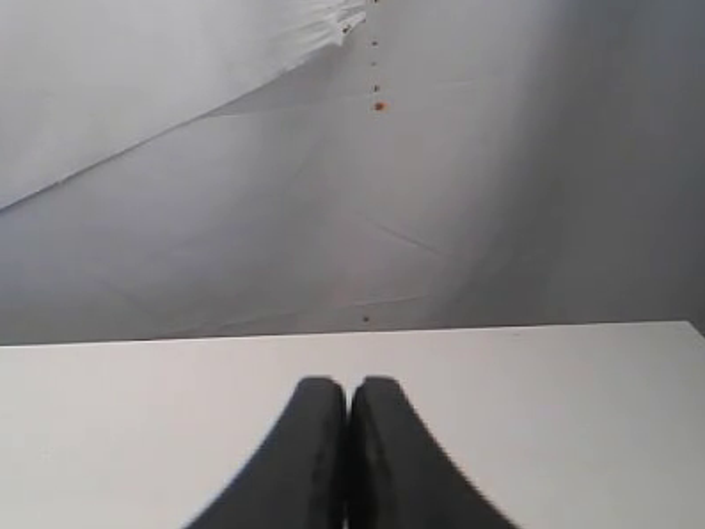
So how far is point (343, 31) from point (274, 196)? (in m) Number only. 0.20
So how far is point (41, 462) from point (245, 4)? (in m) Number only. 0.52
So how far is point (343, 471) from point (254, 61)? (in m) Number only. 0.84
From this vantage point, how far off is point (254, 61)? (in m) Number only. 0.90
Estimate depth: point (544, 206). (in m) Number only. 0.99
What depth does the camera see point (343, 471) at? (in m) Number only. 0.10
Find the distance between point (343, 31) and the camera. (in m) Number only. 0.88
What is the distance between the camera and point (245, 4)? (in m) Number only. 0.88
